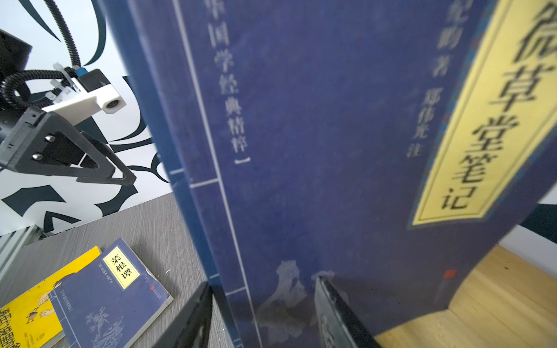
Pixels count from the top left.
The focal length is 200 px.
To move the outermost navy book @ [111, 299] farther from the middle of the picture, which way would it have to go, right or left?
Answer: left
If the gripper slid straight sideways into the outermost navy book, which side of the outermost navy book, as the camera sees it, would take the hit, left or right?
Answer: right
